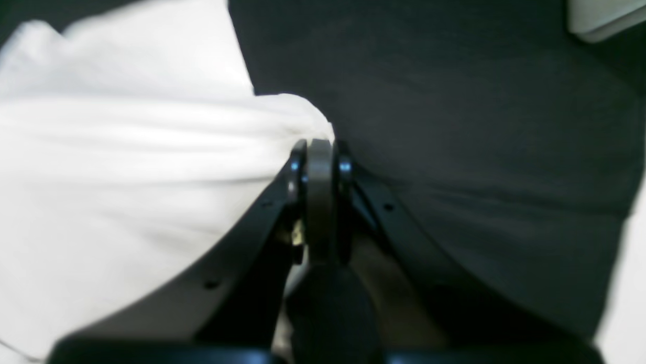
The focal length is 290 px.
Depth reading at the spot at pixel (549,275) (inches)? That's 8.7in.
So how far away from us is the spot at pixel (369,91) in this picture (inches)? Roughly 8.3in from the viewpoint.
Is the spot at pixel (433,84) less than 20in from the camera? Yes
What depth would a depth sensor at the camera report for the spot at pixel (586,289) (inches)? It's roughly 8.7in from the lens.
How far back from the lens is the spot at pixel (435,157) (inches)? It's 8.4in away.
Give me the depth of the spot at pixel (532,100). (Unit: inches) 8.4in from the camera.
